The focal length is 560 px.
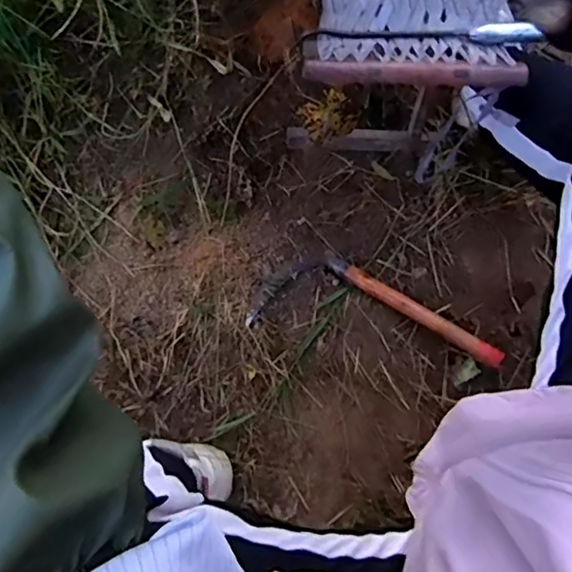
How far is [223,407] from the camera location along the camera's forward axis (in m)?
0.84

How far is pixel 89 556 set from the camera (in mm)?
193

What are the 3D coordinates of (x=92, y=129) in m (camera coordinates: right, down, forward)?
(-0.341, -0.277, 0.975)

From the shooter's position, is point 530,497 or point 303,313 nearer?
point 530,497

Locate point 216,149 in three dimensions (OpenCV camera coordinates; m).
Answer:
(-0.119, -0.235, 0.949)

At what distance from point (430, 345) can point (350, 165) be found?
0.32 m

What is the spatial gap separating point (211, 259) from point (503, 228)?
0.46m

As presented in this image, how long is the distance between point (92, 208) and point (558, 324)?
71.7 cm

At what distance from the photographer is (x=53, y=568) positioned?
0.18 meters

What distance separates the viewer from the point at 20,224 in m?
0.20

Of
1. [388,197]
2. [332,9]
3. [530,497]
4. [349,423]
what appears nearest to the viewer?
[530,497]

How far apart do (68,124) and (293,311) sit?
51.7 cm

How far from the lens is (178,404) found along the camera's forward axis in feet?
2.76

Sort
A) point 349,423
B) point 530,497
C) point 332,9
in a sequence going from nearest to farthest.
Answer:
point 530,497
point 332,9
point 349,423

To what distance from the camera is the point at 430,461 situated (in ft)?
1.94

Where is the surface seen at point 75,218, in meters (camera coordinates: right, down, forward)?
(-0.350, -0.113, 0.934)

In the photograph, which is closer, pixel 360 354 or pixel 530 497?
pixel 530 497

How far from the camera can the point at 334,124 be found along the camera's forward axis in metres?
0.73

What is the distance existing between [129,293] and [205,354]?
0.16m

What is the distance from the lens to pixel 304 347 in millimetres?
856

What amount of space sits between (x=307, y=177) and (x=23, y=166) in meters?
0.48

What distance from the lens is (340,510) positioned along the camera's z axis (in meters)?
0.78

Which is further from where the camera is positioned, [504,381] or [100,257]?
[100,257]
